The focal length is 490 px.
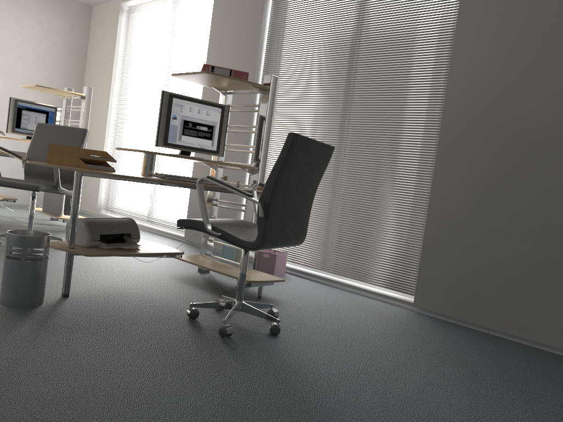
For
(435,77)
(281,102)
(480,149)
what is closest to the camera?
(480,149)

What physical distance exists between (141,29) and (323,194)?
3790 millimetres

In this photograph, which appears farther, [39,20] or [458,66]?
[39,20]

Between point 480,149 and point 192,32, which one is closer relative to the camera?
point 480,149

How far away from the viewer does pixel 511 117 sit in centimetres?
323

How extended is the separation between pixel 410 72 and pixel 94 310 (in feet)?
9.32

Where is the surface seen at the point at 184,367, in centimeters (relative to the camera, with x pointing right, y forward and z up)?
(-40, 199, -64)

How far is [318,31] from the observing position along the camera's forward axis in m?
4.42

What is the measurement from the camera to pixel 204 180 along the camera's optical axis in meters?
2.50

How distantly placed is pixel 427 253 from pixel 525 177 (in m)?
0.84

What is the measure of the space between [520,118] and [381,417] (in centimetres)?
229

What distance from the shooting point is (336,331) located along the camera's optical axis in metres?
2.81

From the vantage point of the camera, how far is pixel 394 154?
3.87 m

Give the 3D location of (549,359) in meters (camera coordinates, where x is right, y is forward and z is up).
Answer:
(1.55, 2.83, -0.86)

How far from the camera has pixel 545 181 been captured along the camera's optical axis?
3073mm

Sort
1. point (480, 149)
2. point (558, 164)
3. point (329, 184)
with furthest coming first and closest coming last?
1. point (329, 184)
2. point (480, 149)
3. point (558, 164)

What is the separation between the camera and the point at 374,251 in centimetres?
394

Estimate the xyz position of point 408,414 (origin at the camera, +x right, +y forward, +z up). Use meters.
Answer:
(0.48, 1.84, -0.77)

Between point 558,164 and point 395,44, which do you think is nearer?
point 558,164

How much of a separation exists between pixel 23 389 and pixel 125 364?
394mm

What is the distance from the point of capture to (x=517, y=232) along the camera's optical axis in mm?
3170

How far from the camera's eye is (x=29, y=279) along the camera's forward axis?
2.47 meters

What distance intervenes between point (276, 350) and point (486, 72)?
238 centimetres
